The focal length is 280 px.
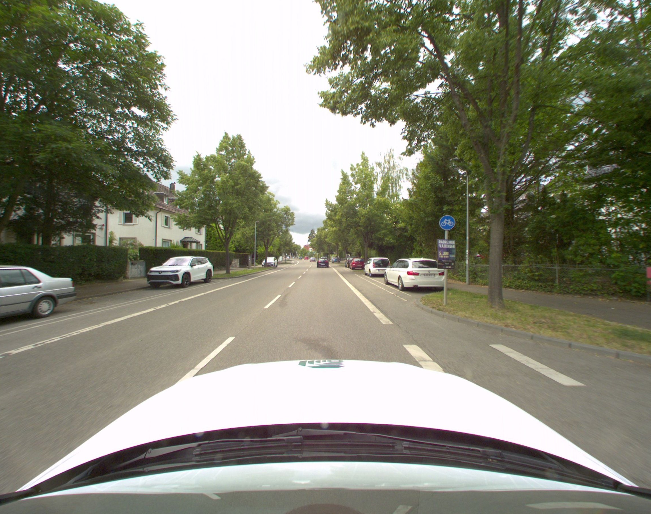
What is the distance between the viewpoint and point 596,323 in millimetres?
5540

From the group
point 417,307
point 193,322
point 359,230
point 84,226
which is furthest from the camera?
point 359,230

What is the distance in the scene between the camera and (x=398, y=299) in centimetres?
994

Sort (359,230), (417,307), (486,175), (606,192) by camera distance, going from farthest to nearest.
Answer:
(359,230)
(606,192)
(417,307)
(486,175)

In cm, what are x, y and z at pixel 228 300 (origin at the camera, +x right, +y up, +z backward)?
(-356, -155, -994)

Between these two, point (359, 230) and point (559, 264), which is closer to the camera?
point (559, 264)

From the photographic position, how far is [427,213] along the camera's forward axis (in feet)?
56.4

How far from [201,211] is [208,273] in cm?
674

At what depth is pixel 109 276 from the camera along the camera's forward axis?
1473 cm

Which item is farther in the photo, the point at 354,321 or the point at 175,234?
the point at 175,234

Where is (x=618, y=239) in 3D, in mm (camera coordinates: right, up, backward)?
(9641, 578, -9414)

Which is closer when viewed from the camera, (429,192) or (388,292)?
(388,292)

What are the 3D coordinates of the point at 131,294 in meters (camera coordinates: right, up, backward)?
(-8.41, -1.61, -11.67)

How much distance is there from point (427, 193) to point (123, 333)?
15.7 m

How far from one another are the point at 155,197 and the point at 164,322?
31.6ft

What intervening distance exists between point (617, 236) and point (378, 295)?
8.06 m

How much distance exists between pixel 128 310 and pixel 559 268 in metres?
14.8

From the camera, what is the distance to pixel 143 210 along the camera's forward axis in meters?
15.2

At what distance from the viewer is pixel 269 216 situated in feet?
119

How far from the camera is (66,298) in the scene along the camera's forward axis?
7.75 metres

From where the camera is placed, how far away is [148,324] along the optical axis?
6.36m

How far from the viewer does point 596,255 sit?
9678 mm

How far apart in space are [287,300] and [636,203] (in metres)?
11.2
